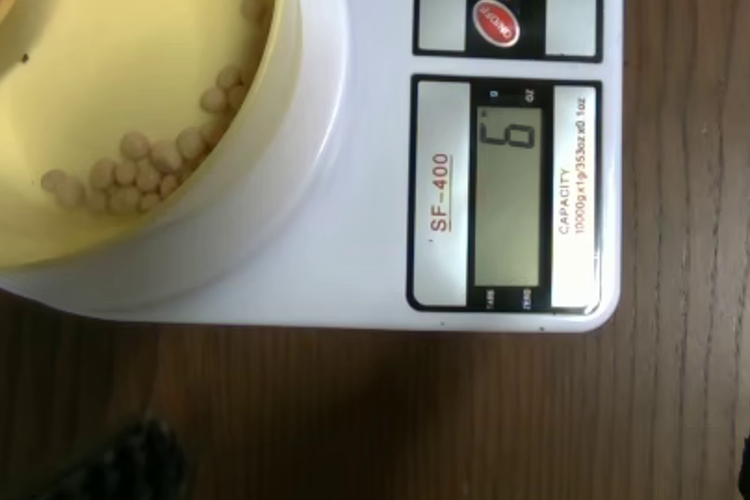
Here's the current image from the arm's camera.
jaw tip to the scale @ (x=420, y=214) distance (meters):
0.089
the display @ (x=507, y=125) depth from viewpoint (meters):
0.176
the display @ (x=507, y=125) offset left or right (meters; use signs: + is left):
-0.013
